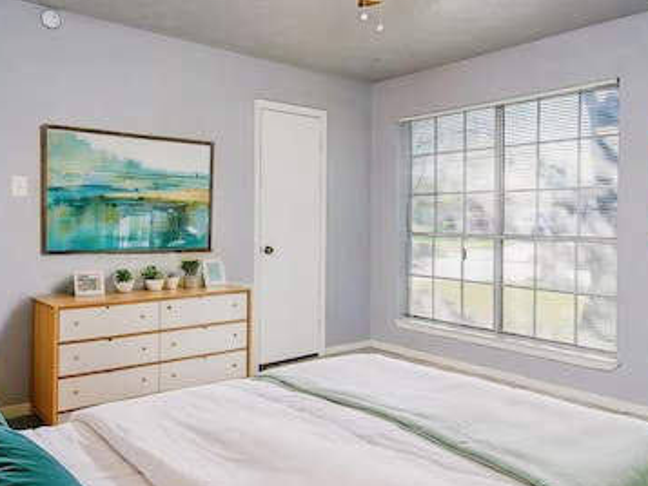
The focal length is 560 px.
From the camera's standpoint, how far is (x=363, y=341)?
18.0 feet

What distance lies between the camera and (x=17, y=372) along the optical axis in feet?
11.6

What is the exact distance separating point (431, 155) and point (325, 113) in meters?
1.03

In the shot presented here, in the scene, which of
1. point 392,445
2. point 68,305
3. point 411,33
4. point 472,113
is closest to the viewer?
point 392,445

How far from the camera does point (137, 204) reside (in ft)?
13.1

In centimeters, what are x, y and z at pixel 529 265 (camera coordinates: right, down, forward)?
(158, 17, 431)

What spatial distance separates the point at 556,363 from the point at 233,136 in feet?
9.82

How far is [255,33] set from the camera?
3972mm

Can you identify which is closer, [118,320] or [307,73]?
[118,320]

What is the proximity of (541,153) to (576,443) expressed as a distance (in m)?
2.96

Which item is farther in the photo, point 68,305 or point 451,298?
point 451,298

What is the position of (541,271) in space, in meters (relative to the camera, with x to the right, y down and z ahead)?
(1.65, 0.21, 4.24)

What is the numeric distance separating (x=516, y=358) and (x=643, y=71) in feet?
7.15

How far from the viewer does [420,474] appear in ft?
4.81

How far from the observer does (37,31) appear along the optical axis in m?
3.55

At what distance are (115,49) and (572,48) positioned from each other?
3181 millimetres

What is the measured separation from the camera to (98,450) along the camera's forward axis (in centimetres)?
169

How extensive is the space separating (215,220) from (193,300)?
0.81 meters

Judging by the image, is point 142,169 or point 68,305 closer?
point 68,305

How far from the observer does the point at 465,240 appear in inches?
187

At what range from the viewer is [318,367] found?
248cm

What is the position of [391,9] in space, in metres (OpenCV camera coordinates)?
(0.42, -1.46, 3.48)

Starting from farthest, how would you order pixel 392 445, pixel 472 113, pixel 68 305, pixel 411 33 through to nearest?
pixel 472 113 → pixel 411 33 → pixel 68 305 → pixel 392 445
